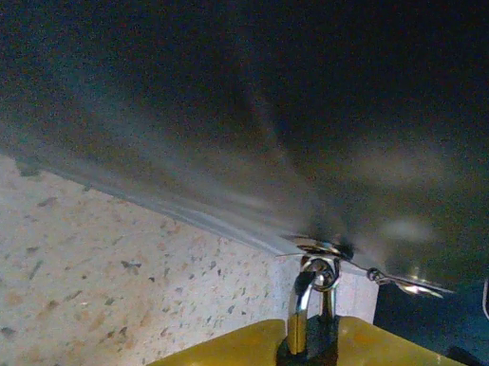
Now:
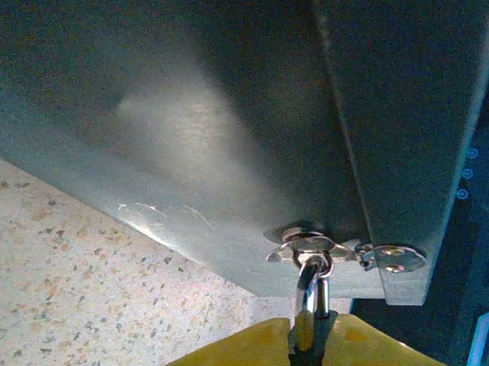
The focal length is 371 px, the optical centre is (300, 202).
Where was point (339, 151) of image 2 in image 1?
moved
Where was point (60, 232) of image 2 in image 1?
[123, 330]
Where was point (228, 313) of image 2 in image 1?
hidden
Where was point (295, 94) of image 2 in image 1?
moved
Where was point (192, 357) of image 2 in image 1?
on the gripper
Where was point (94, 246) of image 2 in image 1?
[159, 328]
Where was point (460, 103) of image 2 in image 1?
on the gripper
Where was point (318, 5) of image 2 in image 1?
moved
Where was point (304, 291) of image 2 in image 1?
on the gripper
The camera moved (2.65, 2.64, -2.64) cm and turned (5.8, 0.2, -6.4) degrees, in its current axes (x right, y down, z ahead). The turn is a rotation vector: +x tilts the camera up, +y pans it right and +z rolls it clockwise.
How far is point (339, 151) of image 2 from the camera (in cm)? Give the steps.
Match in image 1: it moved, so can't triangulate
Depth ≈ 6.1 cm
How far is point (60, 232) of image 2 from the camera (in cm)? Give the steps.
Match in image 1: (123, 330)
Lens distortion: small
With the camera's turn undone = (123, 330) rotated by (-5.8, -0.2, 6.4) degrees = (99, 352)
Parallax in y = 352 - 232 = 120 px
Pixels from centre = 352 - 202 = 150 px
Depth = (focal length · move down - pixels from centre · move ahead) / parallax = (371 · 2.64 - 150 · (-2.64)) / 120 = (979.44 - (-396)) / 120 = 1375.44 / 120 = 11.5 cm
